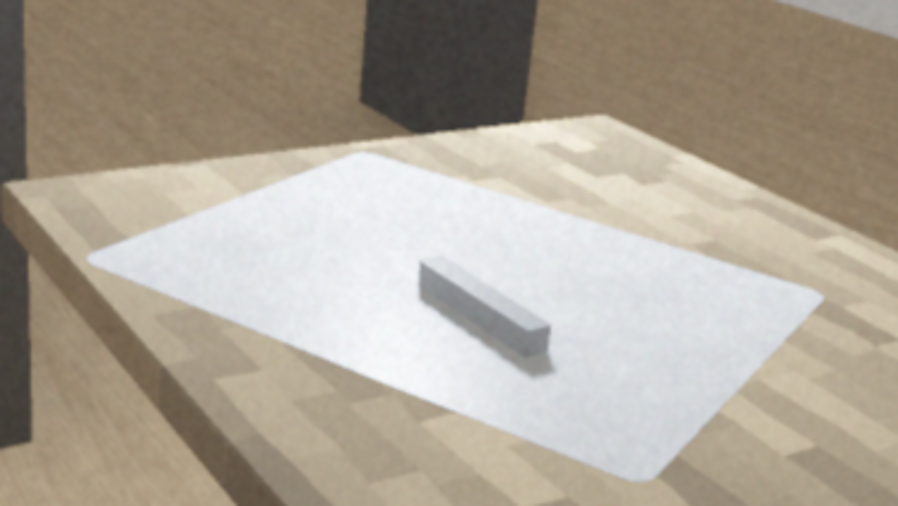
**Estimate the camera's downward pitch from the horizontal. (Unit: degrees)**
23

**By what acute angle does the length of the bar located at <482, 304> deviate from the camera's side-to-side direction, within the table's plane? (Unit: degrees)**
54

